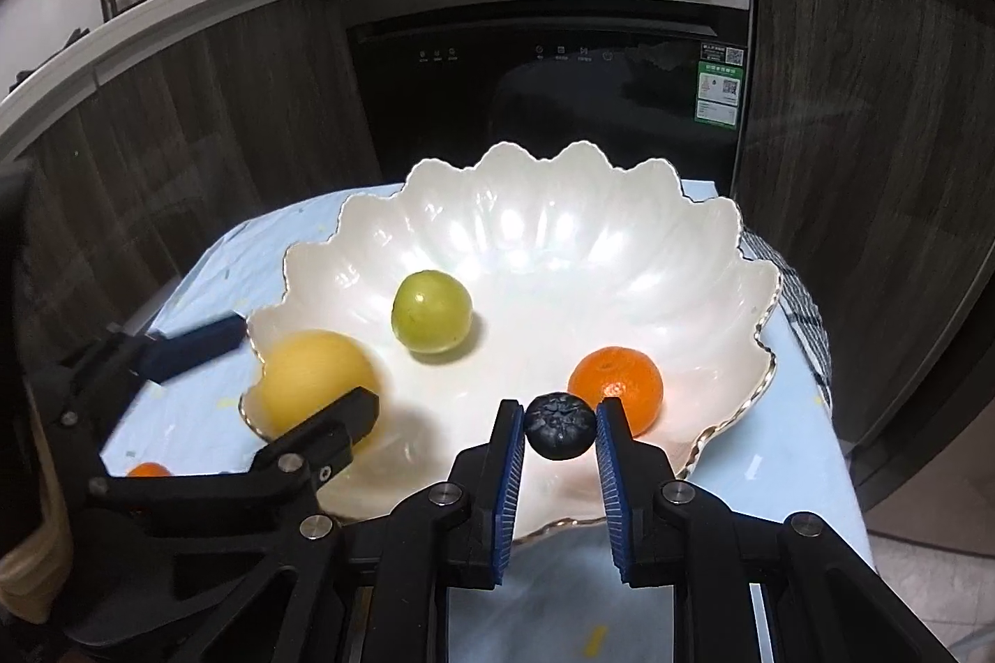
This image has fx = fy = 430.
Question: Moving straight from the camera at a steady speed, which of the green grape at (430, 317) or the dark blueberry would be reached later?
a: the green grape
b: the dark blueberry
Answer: a: the green grape

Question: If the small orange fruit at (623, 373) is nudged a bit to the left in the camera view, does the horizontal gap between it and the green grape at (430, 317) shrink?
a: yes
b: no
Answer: a: yes

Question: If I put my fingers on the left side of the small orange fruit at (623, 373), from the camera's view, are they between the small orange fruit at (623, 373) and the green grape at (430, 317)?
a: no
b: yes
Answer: b: yes

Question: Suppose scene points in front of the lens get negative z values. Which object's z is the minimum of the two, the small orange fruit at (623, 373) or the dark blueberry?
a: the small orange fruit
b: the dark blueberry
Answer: a: the small orange fruit

